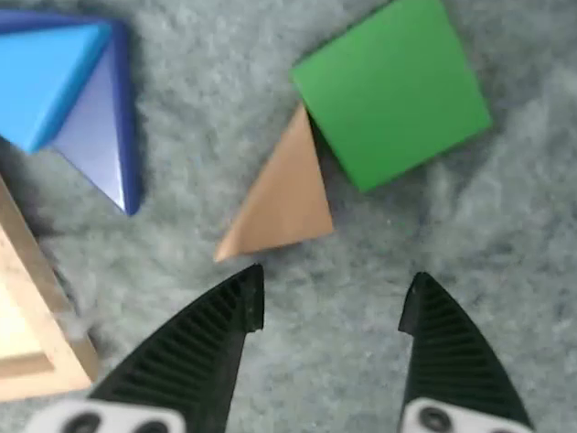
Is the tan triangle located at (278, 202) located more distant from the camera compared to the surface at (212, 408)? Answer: Yes.
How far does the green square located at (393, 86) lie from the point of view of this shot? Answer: Roughly 9.6cm.
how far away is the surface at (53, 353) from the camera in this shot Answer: The depth is 13.2cm.
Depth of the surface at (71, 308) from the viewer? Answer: Maybe 13.3cm.
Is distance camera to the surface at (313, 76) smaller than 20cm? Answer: Yes.
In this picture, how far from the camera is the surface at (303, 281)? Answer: About 12.7cm.
